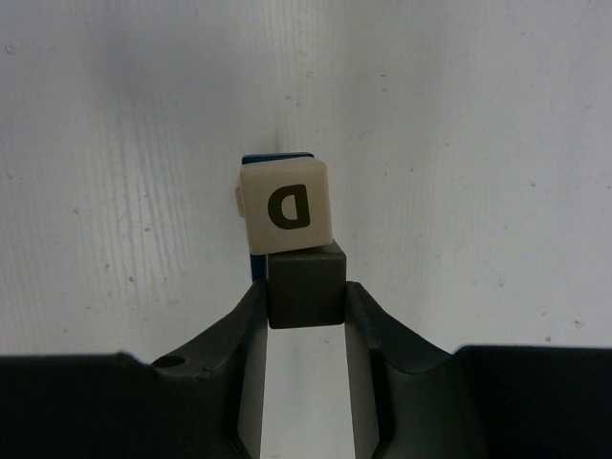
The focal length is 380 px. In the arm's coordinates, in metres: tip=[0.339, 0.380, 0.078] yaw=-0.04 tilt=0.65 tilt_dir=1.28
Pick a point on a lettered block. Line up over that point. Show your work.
Lettered block: at (285, 207)
Where the gripper would land: (310, 280)
Gap right in the image ≈ -0.010 m
Gap up in the image ≈ 0.032 m
Image right, in the arm's axes = (cos(yaw), sin(yaw)) = (cos(-0.04), sin(-0.04)) = (0.999, -0.040)
Image up, in the arm's axes = (-sin(yaw), cos(yaw)) = (0.040, 0.999)
Move = gap right × image right + gap up × image up = -0.010 × (0.999, -0.040) + 0.032 × (0.040, 0.999) = (-0.009, 0.032) m
Goal = tip + move = (0.339, 0.380) + (-0.009, 0.032) = (0.330, 0.412) m
Length of the move = √((-0.009)² + 0.032²) = 0.033 m
Lined up already (within 0.02 m)? 0.033 ≥ 0.02, so no
